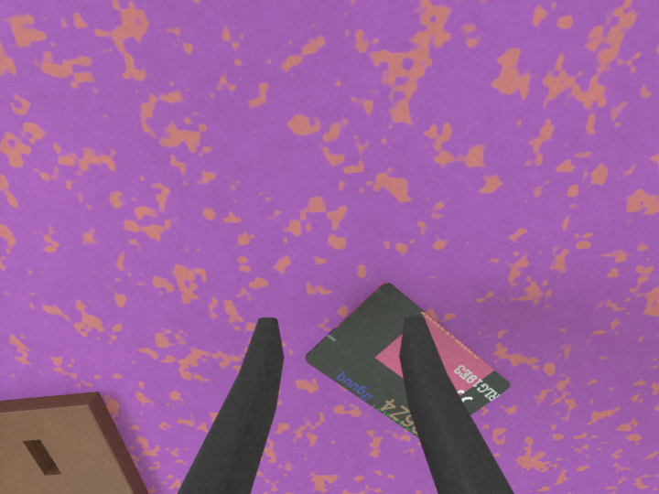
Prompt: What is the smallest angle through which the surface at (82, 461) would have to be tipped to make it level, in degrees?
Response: 0 deg.

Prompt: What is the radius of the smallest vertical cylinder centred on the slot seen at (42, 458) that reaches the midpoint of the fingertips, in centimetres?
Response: 16.7 centimetres.

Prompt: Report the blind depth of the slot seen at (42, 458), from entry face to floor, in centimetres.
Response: 0.6 centimetres.

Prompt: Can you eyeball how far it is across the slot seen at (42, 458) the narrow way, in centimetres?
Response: 0.9 centimetres.

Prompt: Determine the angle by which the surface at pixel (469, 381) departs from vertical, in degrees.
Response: 90 deg.

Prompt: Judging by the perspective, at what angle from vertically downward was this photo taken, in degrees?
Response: 22 deg.

